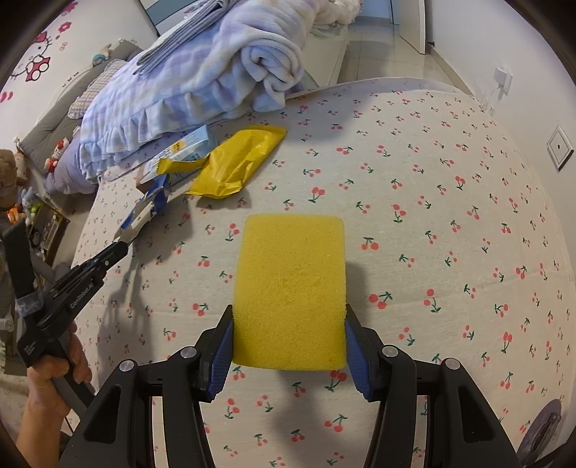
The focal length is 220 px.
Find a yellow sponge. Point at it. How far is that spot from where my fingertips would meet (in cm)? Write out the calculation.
Where the fingertips would meet: pixel (291, 314), depth: about 12.9 cm
Yellow sponge: pixel (289, 288), depth: about 11.0 cm
Ahead = object depth - fingertip depth = 11.0 - 12.9 = -1.9 cm
Right of the fingertips: about -0.1 cm
Down from the fingertips: about -1.9 cm
Distance = sqrt(ahead^2 + right^2 + down^2) = sqrt((-1.9)^2 + (-0.1)^2 + (-1.9)^2) = 2.7 cm
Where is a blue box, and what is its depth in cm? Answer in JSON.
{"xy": [195, 143], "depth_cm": 23.5}
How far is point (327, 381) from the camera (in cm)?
13.8
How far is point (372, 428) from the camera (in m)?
0.115
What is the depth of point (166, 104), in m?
0.222
